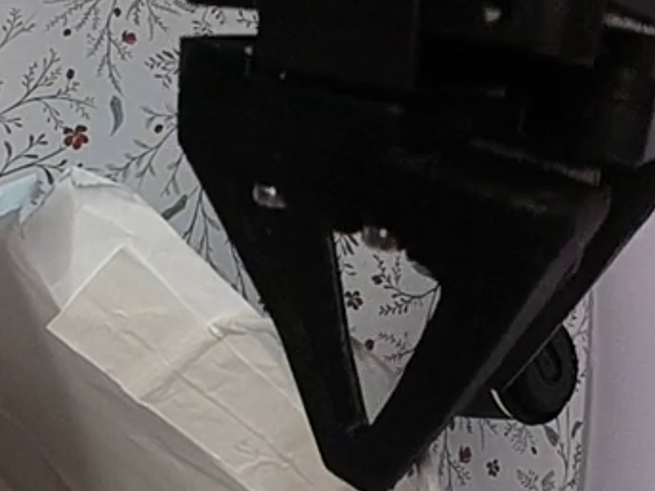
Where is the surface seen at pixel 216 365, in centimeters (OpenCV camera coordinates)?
(-3.5, 3.8, 20.2)

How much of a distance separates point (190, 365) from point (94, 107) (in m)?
0.30

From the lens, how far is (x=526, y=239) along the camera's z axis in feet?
0.25

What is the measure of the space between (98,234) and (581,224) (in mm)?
147

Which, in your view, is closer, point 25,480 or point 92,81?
point 25,480

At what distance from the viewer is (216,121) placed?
9.9cm

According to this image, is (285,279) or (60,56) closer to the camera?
(285,279)

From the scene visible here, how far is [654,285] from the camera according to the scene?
2.208ft

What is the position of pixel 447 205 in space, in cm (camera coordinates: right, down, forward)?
(1.5, -0.5, 8.1)

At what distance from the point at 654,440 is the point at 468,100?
0.65 metres

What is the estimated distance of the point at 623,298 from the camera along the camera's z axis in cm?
70.4

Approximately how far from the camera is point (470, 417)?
1.675 ft

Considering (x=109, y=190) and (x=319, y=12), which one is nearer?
(x=319, y=12)

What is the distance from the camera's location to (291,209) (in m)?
0.10

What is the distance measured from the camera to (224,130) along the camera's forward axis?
0.10 metres

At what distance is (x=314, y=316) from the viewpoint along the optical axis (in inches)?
4.46

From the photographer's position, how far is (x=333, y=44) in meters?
0.08

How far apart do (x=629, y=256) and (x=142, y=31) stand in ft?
1.91

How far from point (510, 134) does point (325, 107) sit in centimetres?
2.6

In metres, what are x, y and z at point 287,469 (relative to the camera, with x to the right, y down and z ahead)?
(-0.013, 0.079, 0.220)

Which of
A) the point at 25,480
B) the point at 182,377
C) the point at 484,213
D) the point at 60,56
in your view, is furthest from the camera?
the point at 60,56

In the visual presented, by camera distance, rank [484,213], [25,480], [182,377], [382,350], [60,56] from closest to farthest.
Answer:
1. [484,213]
2. [182,377]
3. [25,480]
4. [60,56]
5. [382,350]
